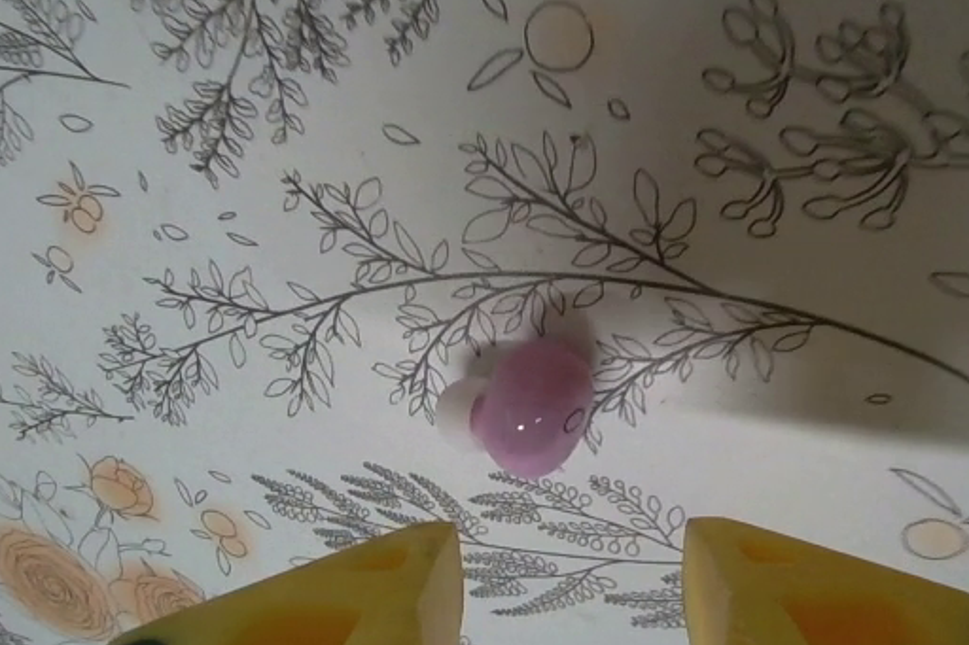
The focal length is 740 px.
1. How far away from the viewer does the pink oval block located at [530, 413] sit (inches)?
4.1
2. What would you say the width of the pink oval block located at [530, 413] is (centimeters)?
1.6
